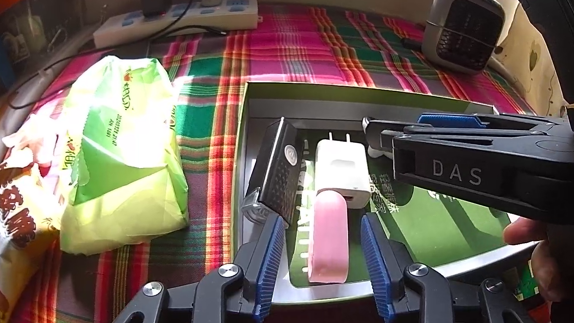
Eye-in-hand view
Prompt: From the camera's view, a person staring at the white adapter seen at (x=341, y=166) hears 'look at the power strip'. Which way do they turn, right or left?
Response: Left.

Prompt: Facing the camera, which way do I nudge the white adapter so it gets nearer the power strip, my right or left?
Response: Right.

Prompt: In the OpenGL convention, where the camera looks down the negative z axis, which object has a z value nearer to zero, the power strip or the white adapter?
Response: The white adapter.

